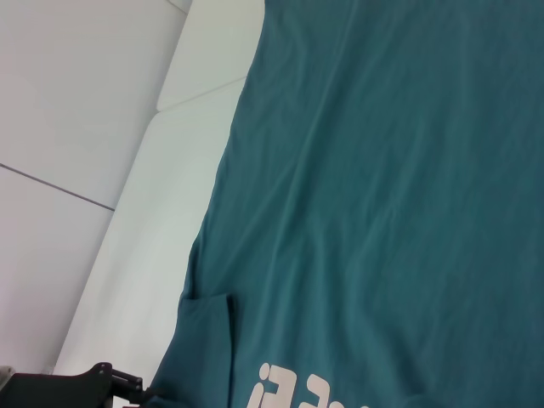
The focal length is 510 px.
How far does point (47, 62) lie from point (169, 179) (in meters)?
0.299

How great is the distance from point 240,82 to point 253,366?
382 mm

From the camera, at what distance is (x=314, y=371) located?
36.9 cm

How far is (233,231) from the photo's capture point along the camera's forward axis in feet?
1.760

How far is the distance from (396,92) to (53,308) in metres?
0.654

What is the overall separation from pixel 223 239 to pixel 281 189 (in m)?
0.097

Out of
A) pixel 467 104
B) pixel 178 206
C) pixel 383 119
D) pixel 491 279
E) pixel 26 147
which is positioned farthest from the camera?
pixel 26 147

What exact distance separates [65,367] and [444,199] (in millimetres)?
652

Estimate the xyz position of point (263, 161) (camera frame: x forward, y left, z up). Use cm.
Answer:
(54.3, 1.4, 4.8)

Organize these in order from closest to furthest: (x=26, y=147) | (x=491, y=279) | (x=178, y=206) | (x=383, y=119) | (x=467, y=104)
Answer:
(x=491, y=279)
(x=467, y=104)
(x=383, y=119)
(x=178, y=206)
(x=26, y=147)

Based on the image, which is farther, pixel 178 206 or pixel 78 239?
pixel 78 239

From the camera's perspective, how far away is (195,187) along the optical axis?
66.1cm

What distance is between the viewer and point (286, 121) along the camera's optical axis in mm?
532

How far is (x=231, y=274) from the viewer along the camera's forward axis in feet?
1.642

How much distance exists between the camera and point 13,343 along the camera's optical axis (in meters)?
0.785

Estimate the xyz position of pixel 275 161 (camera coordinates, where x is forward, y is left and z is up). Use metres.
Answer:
(0.521, 0.001, 0.045)

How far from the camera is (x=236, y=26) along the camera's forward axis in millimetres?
749

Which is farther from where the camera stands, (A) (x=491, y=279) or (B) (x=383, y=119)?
(B) (x=383, y=119)

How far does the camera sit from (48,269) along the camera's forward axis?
816 mm

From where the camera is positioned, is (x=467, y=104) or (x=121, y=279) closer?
(x=467, y=104)

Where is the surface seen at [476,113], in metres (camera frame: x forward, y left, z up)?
(0.349, -0.134, 0.063)

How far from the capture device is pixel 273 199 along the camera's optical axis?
1.635ft

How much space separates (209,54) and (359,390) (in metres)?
0.598
